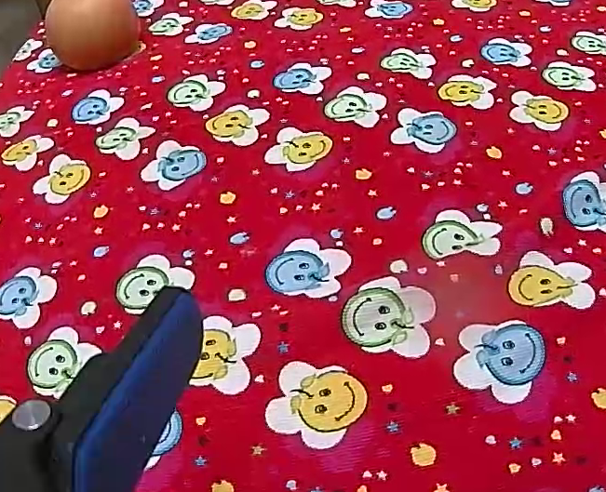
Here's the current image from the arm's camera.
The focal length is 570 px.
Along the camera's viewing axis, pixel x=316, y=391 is 0.220 metres out.
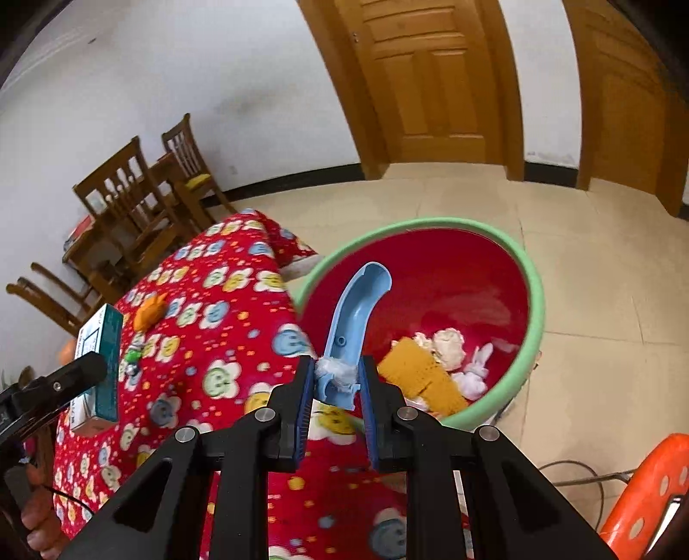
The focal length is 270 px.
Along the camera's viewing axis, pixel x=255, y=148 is 1.705 metres out.
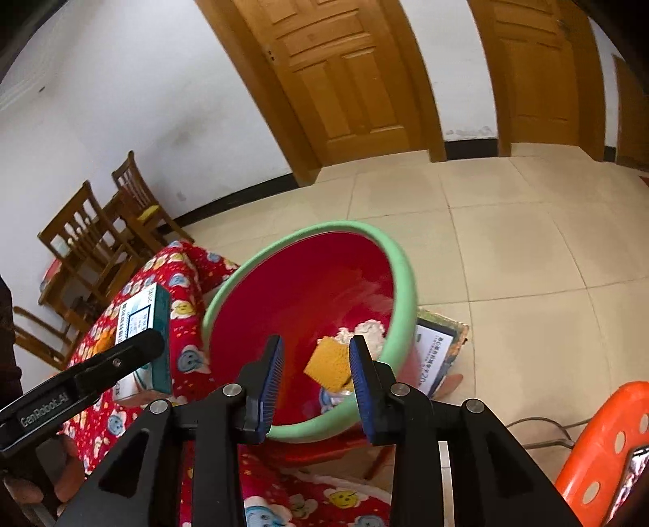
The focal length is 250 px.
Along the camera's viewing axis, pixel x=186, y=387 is 0.184 metres out.
